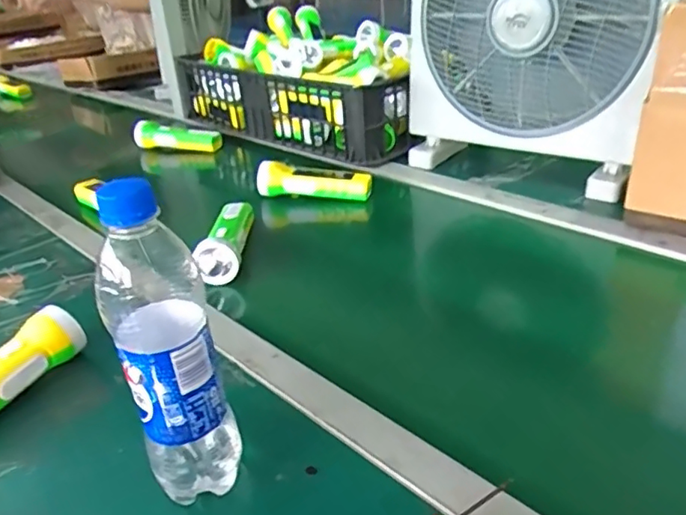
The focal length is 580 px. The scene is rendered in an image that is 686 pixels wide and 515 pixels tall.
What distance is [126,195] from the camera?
1.079 ft

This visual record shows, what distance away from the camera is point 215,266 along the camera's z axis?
691 millimetres

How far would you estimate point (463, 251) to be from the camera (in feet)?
3.41

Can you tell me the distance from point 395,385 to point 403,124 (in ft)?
1.68

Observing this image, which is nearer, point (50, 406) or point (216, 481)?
point (216, 481)

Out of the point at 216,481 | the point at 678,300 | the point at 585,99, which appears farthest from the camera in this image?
the point at 585,99

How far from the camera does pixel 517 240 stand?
0.94 metres

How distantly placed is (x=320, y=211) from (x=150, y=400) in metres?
0.57

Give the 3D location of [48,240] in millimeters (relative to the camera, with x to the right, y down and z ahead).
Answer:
(-411, -24, 815)

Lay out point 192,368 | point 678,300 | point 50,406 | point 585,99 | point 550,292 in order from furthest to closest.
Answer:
point 550,292, point 585,99, point 678,300, point 50,406, point 192,368

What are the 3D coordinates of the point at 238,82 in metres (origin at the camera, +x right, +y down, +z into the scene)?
(-0.209, -0.351, 1.171)

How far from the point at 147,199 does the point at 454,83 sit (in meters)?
0.71

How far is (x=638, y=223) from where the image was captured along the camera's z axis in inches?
28.00

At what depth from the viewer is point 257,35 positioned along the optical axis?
126.0 centimetres

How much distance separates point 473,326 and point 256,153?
0.55m

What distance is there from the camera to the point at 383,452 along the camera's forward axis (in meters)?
0.44

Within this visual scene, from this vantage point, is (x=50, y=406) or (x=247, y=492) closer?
(x=247, y=492)

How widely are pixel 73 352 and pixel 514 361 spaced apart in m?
0.73

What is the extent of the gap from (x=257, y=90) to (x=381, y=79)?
292mm

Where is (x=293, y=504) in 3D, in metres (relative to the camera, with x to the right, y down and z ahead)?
(-0.037, 0.186, 0.438)

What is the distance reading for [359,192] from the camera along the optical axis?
881 millimetres

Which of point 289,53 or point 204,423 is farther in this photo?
point 289,53

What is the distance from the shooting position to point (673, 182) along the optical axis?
0.68 m
